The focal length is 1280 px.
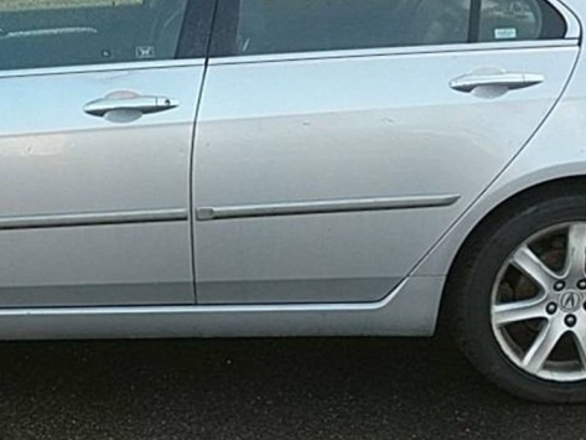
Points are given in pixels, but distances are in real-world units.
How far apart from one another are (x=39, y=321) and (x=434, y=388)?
1.32 meters

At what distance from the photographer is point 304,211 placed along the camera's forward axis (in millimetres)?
3851

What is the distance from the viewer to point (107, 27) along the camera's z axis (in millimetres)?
3914

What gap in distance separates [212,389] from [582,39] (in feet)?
5.20

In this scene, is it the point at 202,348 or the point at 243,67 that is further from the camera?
the point at 202,348

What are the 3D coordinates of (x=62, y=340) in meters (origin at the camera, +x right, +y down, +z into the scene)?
(-0.79, 0.42, 4.39)

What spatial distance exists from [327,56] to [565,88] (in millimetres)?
710

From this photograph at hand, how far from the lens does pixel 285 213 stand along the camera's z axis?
12.6 ft

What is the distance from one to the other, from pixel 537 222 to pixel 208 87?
1.09m

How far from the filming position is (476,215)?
3.97 metres

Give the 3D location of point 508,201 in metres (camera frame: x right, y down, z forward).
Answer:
(0.65, -0.06, 4.03)

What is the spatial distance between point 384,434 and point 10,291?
1.21 m

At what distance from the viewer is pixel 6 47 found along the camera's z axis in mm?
3845

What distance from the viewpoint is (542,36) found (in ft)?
13.2

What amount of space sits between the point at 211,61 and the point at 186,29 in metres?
0.13

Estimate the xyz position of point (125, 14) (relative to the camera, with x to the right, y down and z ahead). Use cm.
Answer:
(-52, -64, 394)

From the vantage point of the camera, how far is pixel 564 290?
412 centimetres

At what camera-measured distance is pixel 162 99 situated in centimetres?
372

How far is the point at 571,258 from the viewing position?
4095 mm
